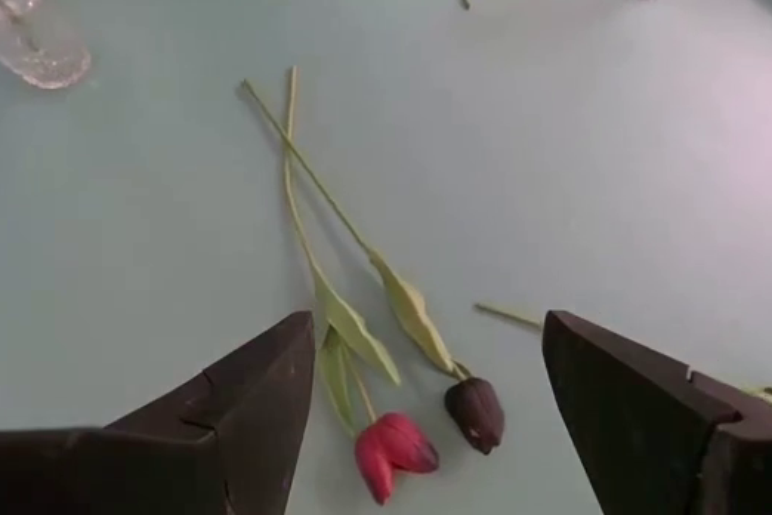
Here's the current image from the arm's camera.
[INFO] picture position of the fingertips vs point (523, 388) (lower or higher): higher
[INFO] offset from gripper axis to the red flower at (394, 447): left: 1.2 cm and down: 16.1 cm
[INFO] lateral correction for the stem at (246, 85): left
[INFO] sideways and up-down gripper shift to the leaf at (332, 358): left: 5.4 cm and down: 12.8 cm
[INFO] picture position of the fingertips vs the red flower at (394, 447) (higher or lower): higher
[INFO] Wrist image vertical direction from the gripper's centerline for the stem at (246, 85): up
